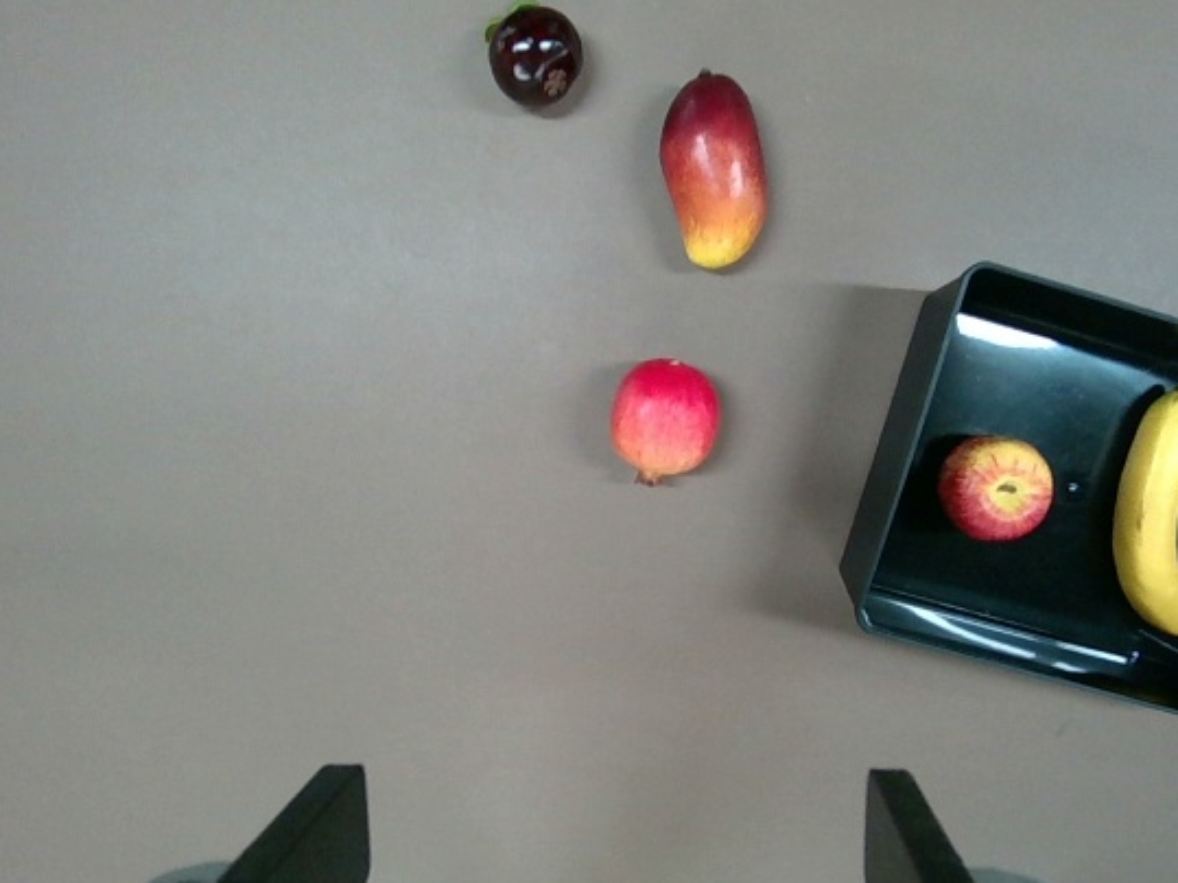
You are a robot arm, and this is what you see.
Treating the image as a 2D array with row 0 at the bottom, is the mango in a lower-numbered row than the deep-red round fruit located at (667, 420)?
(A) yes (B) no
B
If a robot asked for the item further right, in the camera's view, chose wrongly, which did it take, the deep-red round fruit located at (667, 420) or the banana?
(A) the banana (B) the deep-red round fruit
B
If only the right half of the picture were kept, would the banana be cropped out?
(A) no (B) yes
A
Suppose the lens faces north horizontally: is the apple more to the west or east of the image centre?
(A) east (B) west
A
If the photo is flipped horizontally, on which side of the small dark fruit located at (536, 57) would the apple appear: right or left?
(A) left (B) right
A
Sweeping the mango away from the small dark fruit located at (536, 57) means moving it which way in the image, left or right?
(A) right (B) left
A
